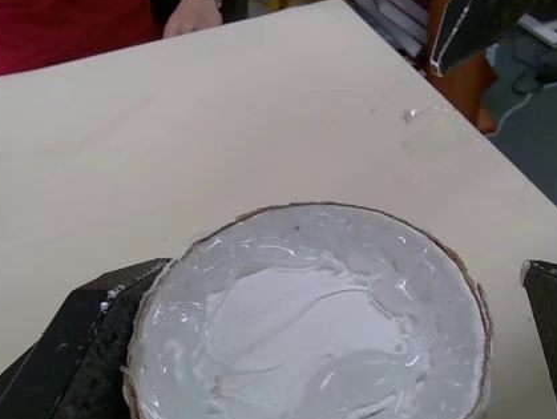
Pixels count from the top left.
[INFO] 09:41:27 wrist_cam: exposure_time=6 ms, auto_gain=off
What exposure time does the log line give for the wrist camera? The log line gives an exposure time of 6 ms.
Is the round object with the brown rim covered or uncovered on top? It is uncovered, with its glossy whitish inside showing.
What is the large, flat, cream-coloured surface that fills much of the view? A tabletop
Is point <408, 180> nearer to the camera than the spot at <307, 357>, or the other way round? spot at <307, 357>
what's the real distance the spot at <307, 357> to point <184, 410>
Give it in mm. 18
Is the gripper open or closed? Open
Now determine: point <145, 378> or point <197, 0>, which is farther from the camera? point <197, 0>
